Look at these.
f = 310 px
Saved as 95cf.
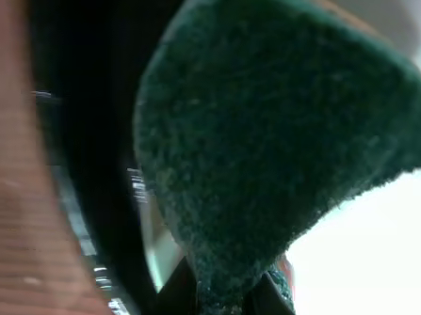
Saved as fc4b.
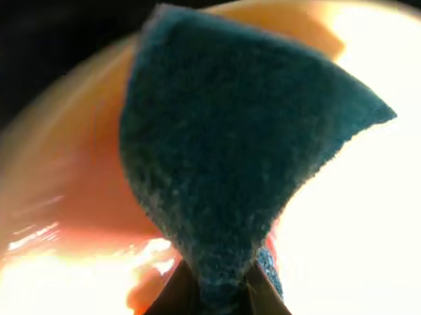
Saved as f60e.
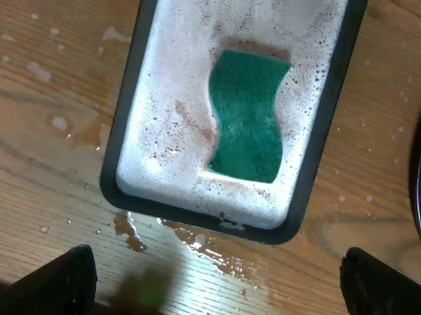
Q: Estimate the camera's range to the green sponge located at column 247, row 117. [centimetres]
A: As far as I can tell, the green sponge located at column 247, row 117 is 27.4 centimeters from the camera.
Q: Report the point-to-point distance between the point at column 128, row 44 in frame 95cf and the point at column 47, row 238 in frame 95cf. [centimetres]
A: Straight-line distance, the point at column 128, row 44 in frame 95cf to the point at column 47, row 238 in frame 95cf: 8.6 centimeters.
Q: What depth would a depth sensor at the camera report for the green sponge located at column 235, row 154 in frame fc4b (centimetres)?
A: The picture puts the green sponge located at column 235, row 154 in frame fc4b at a depth of 7.2 centimeters.
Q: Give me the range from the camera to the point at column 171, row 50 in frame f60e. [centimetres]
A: Relative to the camera, the point at column 171, row 50 in frame f60e sits at a depth of 28.7 centimeters.
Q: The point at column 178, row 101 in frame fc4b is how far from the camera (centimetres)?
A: The camera sees the point at column 178, row 101 in frame fc4b at a depth of 7.1 centimeters.
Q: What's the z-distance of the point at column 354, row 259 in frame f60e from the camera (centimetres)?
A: The camera is separated from the point at column 354, row 259 in frame f60e by 8.7 centimeters.
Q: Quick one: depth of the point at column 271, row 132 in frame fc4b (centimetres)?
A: The camera sees the point at column 271, row 132 in frame fc4b at a depth of 7.3 centimeters.
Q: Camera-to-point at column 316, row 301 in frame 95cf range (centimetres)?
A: Relative to the camera, the point at column 316, row 301 in frame 95cf sits at a depth of 12.0 centimeters.
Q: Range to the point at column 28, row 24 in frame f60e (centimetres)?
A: The z-distance from the camera to the point at column 28, row 24 in frame f60e is 29.1 centimeters.
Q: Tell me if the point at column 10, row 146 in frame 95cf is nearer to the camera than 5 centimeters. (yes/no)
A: No
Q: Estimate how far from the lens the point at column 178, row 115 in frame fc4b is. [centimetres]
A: The point at column 178, row 115 in frame fc4b lies at roughly 7.2 centimeters from the camera.
